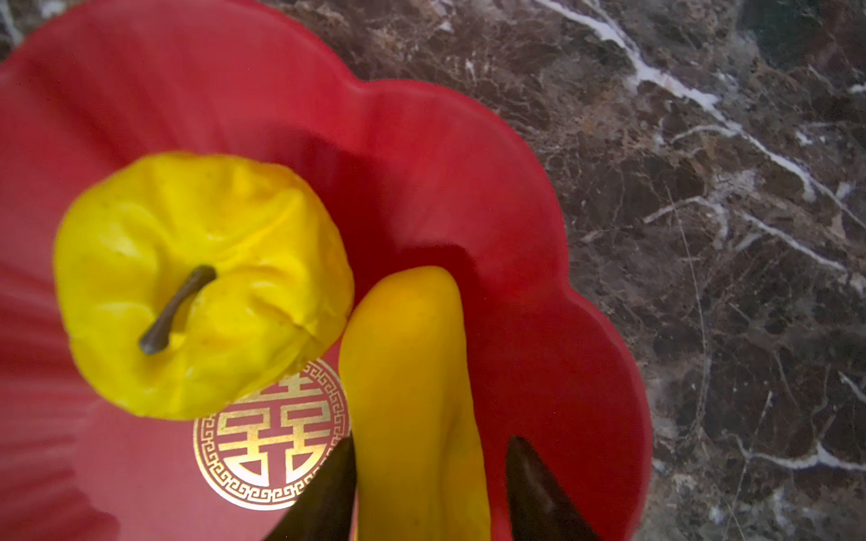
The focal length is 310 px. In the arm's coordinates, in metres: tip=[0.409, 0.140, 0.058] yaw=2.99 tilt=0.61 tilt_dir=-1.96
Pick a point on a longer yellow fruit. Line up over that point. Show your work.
Longer yellow fruit: pixel (422, 485)
Going straight down, the gripper lands at: (427, 452)
Offset right in the picture ≈ -0.003 m
Offset up in the picture ≈ -0.002 m
Picture right, in the arm's axes = (cos(yaw), sin(yaw)) = (cos(2.99), sin(2.99)) = (-0.989, 0.151)
Picture up, in the arm's axes = (-sin(yaw), cos(yaw)) = (-0.151, -0.989)
Move = offset right × picture right + offset up × picture up = -0.003 × (-0.989, 0.151) + (-0.002) × (-0.151, -0.989) = (0.003, 0.002) m
Target = tip + move = (0.409, 0.140) + (0.003, 0.002) = (0.412, 0.142) m
Distance to move = √(0.003² + 0.002²) = 0.004 m
Lined up before the move (within 0.02 m)? 0.004 < 0.02, so yes
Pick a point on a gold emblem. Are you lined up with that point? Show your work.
Gold emblem: pixel (263, 444)
Going straight down, the gripper lands at: (427, 452)
Offset right in the picture ≈ -0.059 m
Offset up in the picture ≈ -0.009 m, ignoring height (the point only appears above the landing spot because of the viewpoint)
Picture right, in the arm's axes = (cos(yaw), sin(yaw)) = (cos(2.99), sin(2.99)) = (-0.989, 0.151)
Picture up, in the arm's axes = (-sin(yaw), cos(yaw)) = (-0.151, -0.989)
Move = offset right × picture right + offset up × picture up = -0.059 × (-0.989, 0.151) + (-0.009) × (-0.151, -0.989) = (0.060, 0.000) m
Target = tip + move = (0.409, 0.140) + (0.060, 0.000) = (0.469, 0.140) m
Distance to move = √(0.060² + 0.000²) = 0.060 m
Lined up (within 0.02 m)? 0.060 ≥ 0.02, so no
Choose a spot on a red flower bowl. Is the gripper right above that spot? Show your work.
Red flower bowl: pixel (136, 77)
Going straight down, the gripper lands at: (427, 452)
Offset right in the picture ≈ -0.084 m
Offset up in the picture ≈ 0.101 m
Picture right, in the arm's axes = (cos(yaw), sin(yaw)) = (cos(2.99), sin(2.99)) = (-0.989, 0.151)
Picture up, in the arm's axes = (-sin(yaw), cos(yaw)) = (-0.151, -0.989)
Move = offset right × picture right + offset up × picture up = -0.084 × (-0.989, 0.151) + 0.101 × (-0.151, -0.989) = (0.068, -0.113) m
Target = tip + move = (0.409, 0.140) + (0.068, -0.113) = (0.477, 0.027) m
Distance to move = √(0.068² + (-0.113)²) = 0.132 m
Lined up (within 0.02 m)? 0.132 ≥ 0.02, so no
